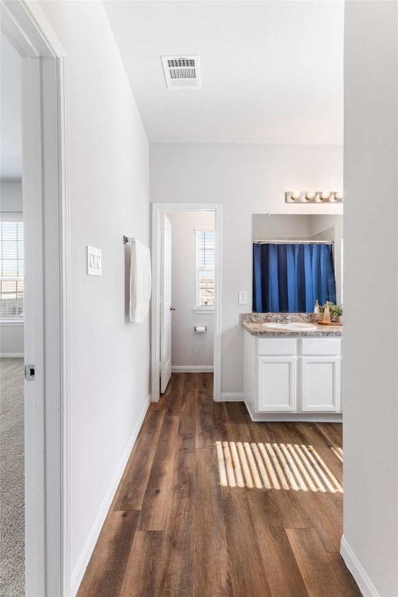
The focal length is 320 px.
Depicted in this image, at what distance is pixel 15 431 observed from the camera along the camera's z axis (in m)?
2.59

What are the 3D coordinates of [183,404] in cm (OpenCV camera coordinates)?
(-16, 110, 334)

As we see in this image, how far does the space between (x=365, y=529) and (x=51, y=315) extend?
1.45 meters

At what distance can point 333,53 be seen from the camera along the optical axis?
2043 mm

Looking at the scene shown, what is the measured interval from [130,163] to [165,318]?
1.77m

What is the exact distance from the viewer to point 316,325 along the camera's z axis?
10.7 ft

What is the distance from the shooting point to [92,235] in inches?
60.7

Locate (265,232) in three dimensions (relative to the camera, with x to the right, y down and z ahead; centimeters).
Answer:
(71, -71, 344)

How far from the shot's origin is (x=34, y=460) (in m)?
1.16

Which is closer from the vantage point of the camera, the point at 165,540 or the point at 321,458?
the point at 165,540

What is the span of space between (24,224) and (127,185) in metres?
1.29

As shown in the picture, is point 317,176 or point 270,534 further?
point 317,176

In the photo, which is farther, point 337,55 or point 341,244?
point 341,244

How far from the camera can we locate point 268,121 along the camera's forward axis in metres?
2.90

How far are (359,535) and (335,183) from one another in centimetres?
314

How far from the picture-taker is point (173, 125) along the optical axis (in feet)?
9.80

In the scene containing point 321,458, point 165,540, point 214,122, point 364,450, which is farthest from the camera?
point 214,122

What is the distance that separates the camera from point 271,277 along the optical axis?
3441mm

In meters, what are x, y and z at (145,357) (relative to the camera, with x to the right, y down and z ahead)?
(-0.52, 0.57, 3.11)

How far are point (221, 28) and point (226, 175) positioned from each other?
5.19 ft

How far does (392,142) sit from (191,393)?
3146mm

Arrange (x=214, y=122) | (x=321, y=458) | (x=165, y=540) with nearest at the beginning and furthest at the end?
(x=165, y=540), (x=321, y=458), (x=214, y=122)

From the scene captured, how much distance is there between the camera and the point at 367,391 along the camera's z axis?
1245 mm
